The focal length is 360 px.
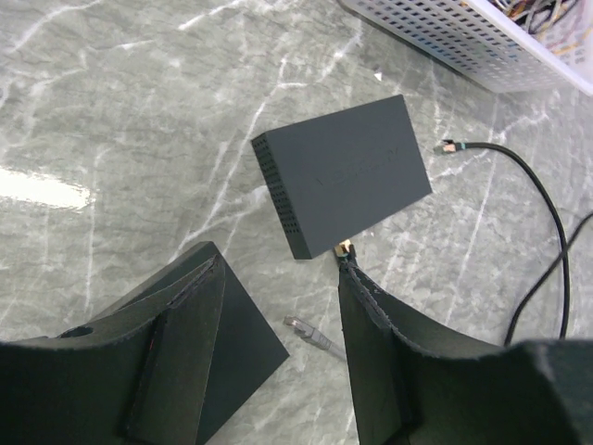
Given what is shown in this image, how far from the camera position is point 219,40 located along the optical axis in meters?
0.271

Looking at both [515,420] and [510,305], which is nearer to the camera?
[515,420]

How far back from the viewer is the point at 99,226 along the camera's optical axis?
219 mm

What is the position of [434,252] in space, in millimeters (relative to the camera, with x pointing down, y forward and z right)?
(30, 387, 149)

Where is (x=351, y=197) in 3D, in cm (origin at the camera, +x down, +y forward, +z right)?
(-2.2, 29.7, 4.6)

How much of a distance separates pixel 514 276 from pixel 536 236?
8.7 cm

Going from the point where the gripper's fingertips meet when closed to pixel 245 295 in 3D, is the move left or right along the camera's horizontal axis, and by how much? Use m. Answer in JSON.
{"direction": "left", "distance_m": 0.027}

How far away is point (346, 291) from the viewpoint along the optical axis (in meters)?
0.130

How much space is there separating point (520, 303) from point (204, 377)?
0.485 metres

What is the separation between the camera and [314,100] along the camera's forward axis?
0.316 metres

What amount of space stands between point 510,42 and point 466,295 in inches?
10.32

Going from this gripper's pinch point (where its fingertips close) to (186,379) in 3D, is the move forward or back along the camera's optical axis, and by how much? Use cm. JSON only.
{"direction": "back", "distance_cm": 4.7}

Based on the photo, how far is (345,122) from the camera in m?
0.298

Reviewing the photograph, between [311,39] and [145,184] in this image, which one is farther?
[311,39]

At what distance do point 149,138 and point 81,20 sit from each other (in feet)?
0.262

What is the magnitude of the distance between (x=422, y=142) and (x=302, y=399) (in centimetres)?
28.4

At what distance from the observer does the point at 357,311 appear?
0.110m

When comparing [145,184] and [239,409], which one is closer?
[145,184]

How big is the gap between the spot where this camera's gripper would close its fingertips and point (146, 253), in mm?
122

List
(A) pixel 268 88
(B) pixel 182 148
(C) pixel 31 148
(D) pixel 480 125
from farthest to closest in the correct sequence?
(D) pixel 480 125
(A) pixel 268 88
(B) pixel 182 148
(C) pixel 31 148

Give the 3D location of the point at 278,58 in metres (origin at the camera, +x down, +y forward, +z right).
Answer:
(-0.137, 0.299, -0.014)

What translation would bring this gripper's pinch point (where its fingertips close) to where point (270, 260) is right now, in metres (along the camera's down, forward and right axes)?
(0.010, 0.131, -0.013)

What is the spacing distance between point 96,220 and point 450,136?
0.376m

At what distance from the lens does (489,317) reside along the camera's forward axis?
17.11 inches

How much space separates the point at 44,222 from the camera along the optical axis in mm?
204

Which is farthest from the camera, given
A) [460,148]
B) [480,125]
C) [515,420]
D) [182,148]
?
[480,125]

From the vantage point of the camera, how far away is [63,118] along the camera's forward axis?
0.213 metres
